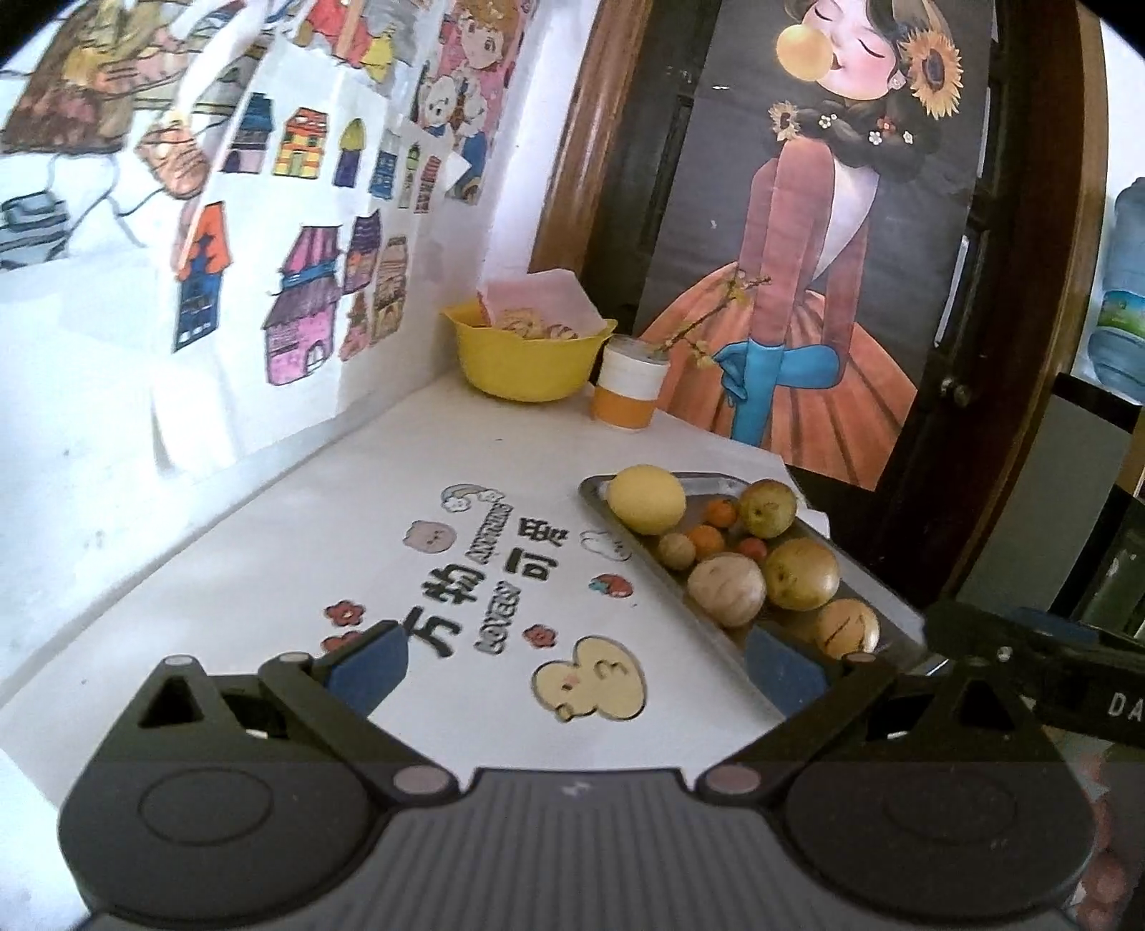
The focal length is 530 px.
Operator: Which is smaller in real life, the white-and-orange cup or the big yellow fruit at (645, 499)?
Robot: big yellow fruit
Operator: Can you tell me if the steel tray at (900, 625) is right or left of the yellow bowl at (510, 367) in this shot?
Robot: right
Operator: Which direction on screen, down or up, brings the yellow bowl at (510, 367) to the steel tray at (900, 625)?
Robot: down
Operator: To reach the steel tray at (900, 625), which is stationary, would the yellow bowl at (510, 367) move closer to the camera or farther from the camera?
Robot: closer
